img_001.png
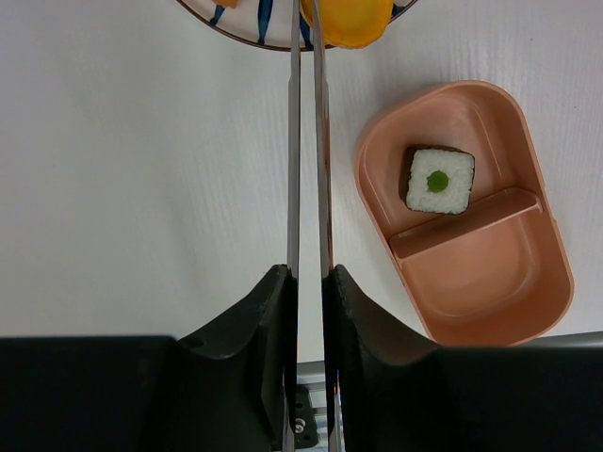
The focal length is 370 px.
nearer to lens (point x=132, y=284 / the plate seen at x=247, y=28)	The plate seen at x=247, y=28.
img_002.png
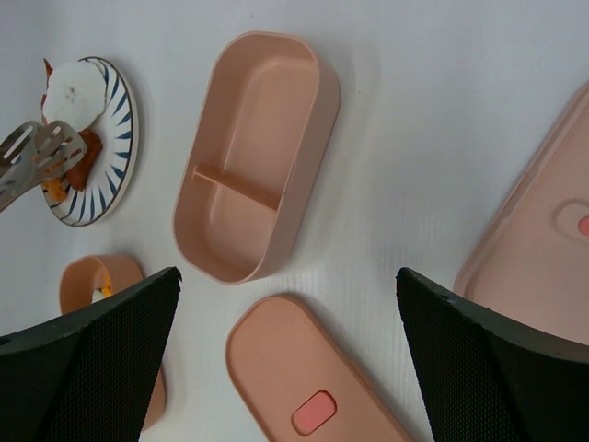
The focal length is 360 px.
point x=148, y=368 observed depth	11.8 cm.
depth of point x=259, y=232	30.7 cm.
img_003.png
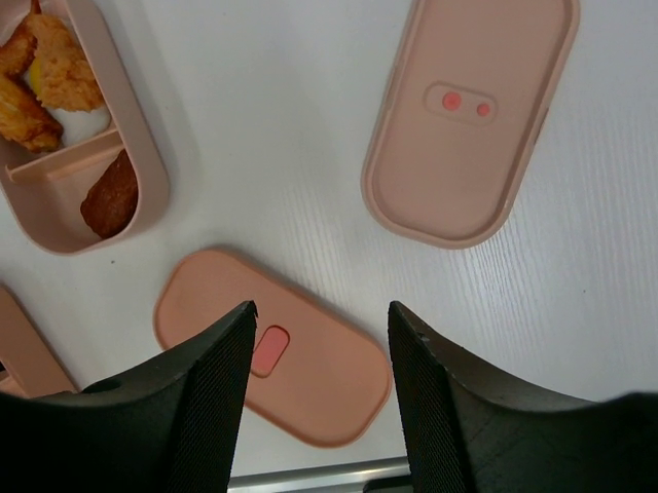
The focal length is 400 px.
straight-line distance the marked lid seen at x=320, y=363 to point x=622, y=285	21.9 cm.
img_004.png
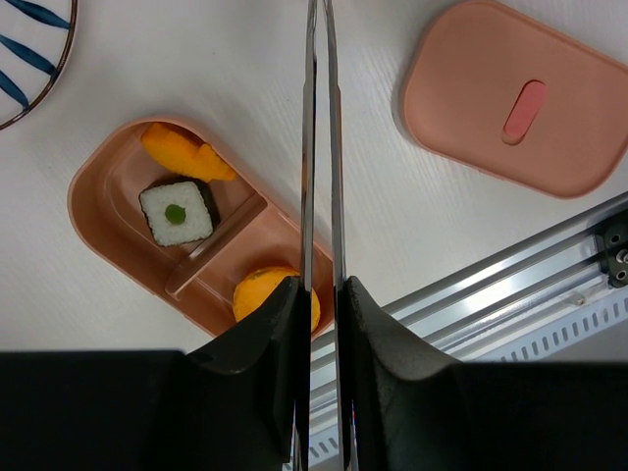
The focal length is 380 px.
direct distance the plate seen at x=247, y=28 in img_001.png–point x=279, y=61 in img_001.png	2.7 cm.
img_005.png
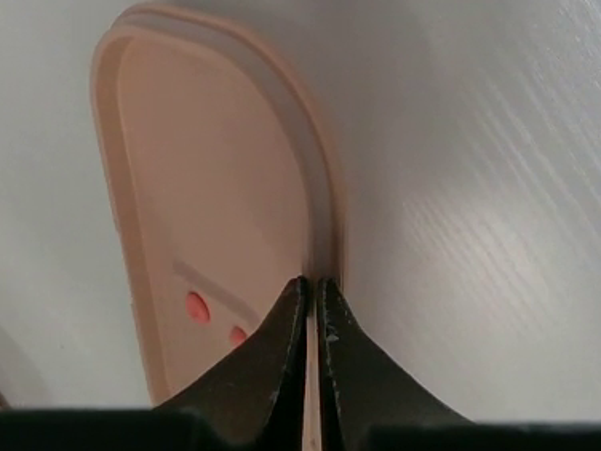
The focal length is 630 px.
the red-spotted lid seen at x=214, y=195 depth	19.2 cm.
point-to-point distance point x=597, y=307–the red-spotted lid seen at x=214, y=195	12.4 cm.
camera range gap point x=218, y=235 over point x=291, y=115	4.2 cm.
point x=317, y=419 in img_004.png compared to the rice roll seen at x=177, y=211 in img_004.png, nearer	The rice roll seen at x=177, y=211 in img_004.png.
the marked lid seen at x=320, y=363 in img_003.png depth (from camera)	30.5 cm.
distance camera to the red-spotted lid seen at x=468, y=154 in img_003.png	26.8 cm.
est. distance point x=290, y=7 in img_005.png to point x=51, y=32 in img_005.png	8.8 cm.
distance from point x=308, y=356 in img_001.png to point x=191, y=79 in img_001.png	24.0 cm.
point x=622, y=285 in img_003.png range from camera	27.2 cm.
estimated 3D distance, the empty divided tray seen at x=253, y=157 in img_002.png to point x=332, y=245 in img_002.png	10.4 cm.
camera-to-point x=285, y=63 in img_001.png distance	23.7 cm.
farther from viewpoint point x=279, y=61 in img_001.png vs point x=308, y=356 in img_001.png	Point x=308, y=356 in img_001.png.
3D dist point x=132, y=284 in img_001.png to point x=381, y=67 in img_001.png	25.4 cm.
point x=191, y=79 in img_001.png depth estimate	24.3 cm.
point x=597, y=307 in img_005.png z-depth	19.3 cm.
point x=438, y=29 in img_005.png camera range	17.6 cm.
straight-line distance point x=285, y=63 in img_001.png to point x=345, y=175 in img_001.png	8.5 cm.
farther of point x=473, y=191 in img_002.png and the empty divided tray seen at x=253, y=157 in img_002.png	The empty divided tray seen at x=253, y=157 in img_002.png.
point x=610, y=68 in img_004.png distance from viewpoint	27.5 cm.
